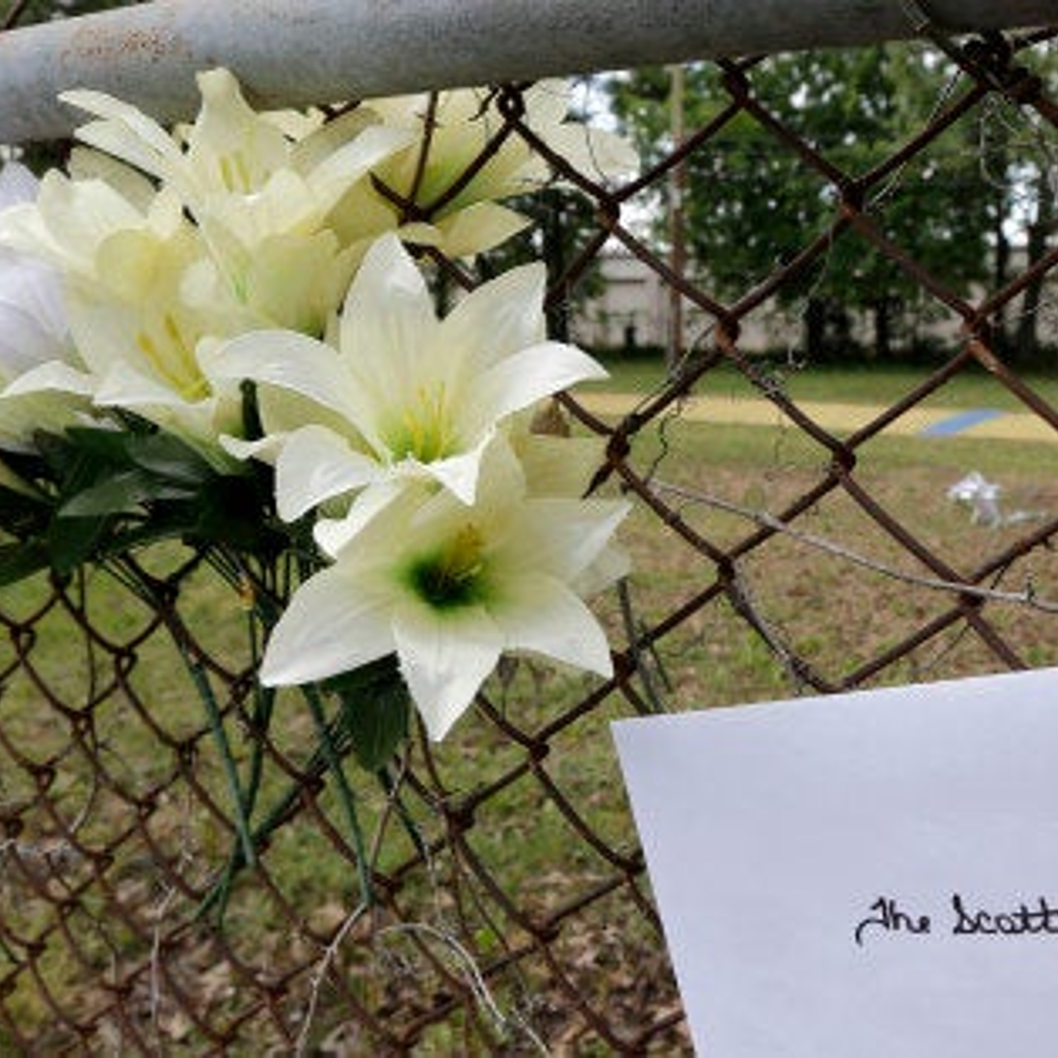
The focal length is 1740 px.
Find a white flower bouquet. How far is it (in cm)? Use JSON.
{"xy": [217, 395], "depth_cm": 48.4}
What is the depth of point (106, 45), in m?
0.58
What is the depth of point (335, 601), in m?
0.45
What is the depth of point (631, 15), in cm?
47.6
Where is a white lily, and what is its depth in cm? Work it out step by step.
Position in the image: (409, 382)
Edge pixels: (237, 449), (544, 328)
Size in pixels = sqrt((544 - 237)**2 + (449 - 328)**2) = 330 px
True size ~ 8.9 cm
Depth = focal length * true size / size in pixels = 1740 * 8.9 / 330 = 46.9 cm
